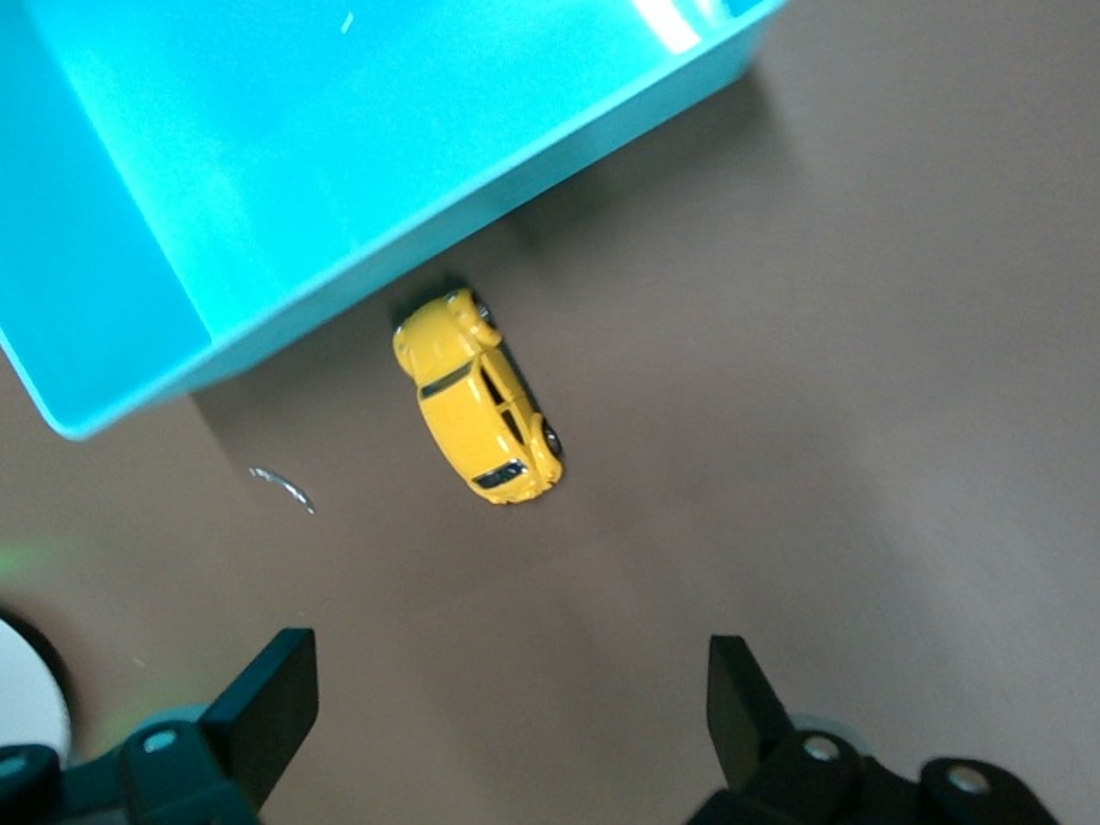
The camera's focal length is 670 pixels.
Could you estimate how far the car located at (487, 425) is from the camera, in cm? Number only.
30.7
How wide is the car located at (487, 425), so I know how far to open the claw, in cm? Number only.
5.1
I need the length of the car located at (487, 425). I need it in cm. Number only.
10.8
